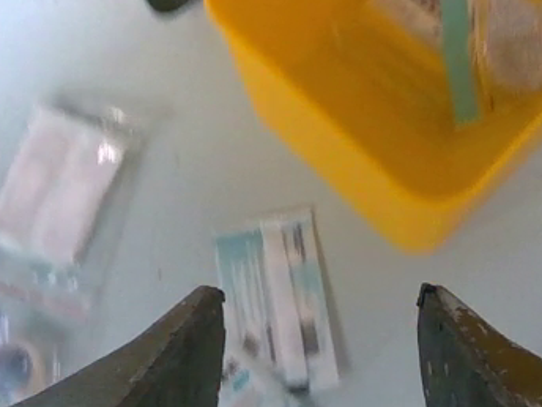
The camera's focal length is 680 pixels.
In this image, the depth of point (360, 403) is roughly 14.5 inches.
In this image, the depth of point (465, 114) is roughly 15.4 inches.
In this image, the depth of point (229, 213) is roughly 16.1 inches.
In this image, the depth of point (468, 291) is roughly 14.9 inches.
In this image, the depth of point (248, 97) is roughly 16.9 inches.
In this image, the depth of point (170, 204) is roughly 16.4 inches.
